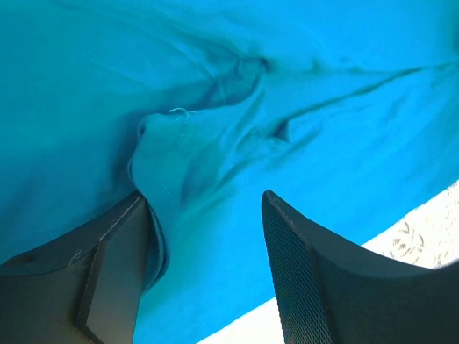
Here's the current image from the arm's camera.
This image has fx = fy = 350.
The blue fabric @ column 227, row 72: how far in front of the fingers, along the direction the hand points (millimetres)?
50
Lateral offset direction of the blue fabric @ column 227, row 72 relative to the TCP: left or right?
right
